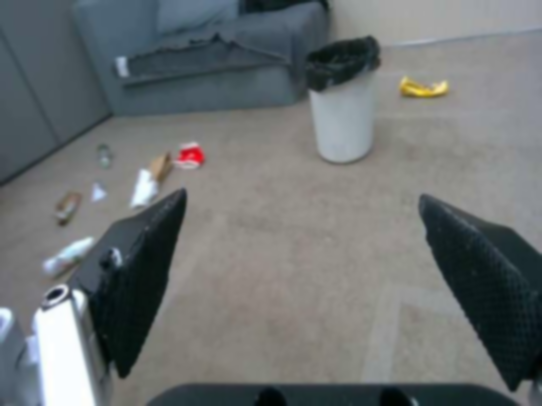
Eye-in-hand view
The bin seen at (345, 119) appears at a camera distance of eighty-nine centimetres.
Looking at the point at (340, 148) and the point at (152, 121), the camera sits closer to the point at (340, 148).
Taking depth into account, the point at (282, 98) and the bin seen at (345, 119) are sixty-two centimetres apart.
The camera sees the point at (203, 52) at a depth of one hundred forty-seven centimetres.
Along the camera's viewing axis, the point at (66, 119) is one hundred eighty-two centimetres out.
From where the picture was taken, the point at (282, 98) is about one hundred forty-five centimetres away.
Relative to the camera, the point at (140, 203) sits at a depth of one hundred five centimetres.
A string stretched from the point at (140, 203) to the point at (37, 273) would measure thirty-six centimetres.
